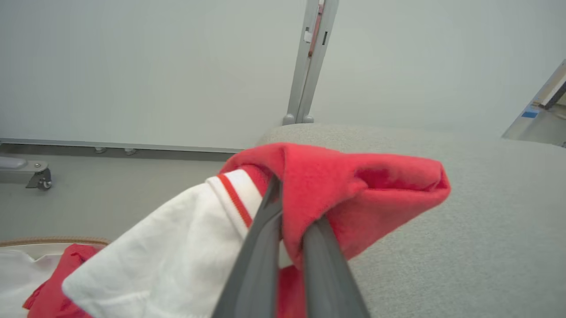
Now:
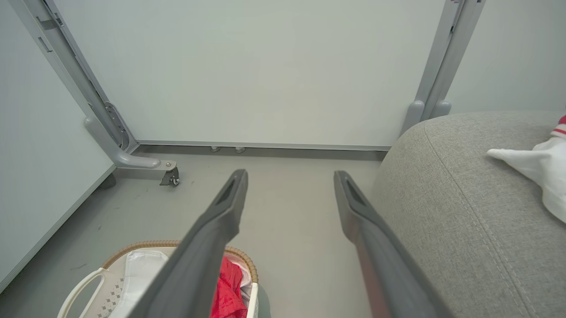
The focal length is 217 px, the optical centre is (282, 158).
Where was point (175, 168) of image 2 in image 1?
[46, 170]
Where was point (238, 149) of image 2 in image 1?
[127, 151]
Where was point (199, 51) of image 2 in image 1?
[81, 47]
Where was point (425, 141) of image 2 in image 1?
[268, 142]
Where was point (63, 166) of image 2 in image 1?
out of view
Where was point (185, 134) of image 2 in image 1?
[62, 133]
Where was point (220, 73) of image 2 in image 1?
[105, 72]
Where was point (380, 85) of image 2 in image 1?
[259, 99]
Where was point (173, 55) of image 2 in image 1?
[49, 47]
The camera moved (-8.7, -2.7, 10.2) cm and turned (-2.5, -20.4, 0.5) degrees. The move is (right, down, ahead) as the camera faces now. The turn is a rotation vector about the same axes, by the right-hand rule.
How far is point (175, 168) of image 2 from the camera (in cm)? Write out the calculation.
Same point in image 1: (46, 170)
Lens distortion: too large to triangulate
Depth ≈ 70.5 cm
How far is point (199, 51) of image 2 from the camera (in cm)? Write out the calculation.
Same point in image 1: (81, 47)
Lens distortion: too large to triangulate
Depth ≈ 56.6 cm
